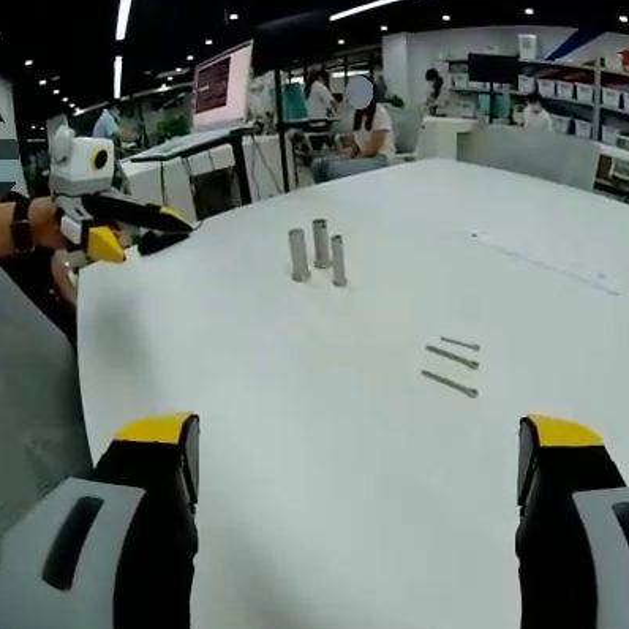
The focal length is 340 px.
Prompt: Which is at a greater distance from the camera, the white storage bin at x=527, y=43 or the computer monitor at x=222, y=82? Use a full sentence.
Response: Seen from the camera, of the white storage bin at x=527, y=43 and the computer monitor at x=222, y=82 the further one is the white storage bin.

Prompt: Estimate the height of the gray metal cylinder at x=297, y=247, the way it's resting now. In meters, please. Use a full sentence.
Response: In this pose, the height of the gray metal cylinder at x=297, y=247 is 0.056 m.

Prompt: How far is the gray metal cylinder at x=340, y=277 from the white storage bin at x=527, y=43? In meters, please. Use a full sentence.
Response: A straight line from the gray metal cylinder at x=340, y=277 to the white storage bin at x=527, y=43 would be 5.774 m long.

